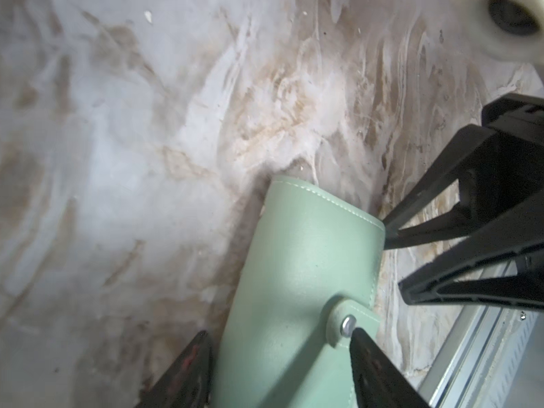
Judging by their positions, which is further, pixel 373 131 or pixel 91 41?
pixel 373 131

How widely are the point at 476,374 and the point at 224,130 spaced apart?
31.2 centimetres

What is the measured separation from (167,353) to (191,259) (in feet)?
0.115

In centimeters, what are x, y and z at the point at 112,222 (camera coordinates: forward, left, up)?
(8.3, 5.6, -0.6)

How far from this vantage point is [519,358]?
263 mm

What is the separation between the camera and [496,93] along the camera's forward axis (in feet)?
0.764

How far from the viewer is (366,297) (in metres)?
0.112

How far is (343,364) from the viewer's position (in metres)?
0.102

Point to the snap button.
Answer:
[347,325]

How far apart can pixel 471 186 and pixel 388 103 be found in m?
0.069

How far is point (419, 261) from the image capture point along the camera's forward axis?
0.552 ft

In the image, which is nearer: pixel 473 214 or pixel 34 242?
pixel 34 242

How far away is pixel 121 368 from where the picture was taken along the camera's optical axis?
0.272ft

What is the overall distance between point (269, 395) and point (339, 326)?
38mm

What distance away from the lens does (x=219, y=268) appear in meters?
0.100

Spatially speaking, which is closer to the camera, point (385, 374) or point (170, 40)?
point (385, 374)

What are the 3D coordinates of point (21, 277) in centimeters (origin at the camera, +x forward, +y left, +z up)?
(7.2, 7.7, -2.1)

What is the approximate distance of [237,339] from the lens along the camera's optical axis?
90 millimetres
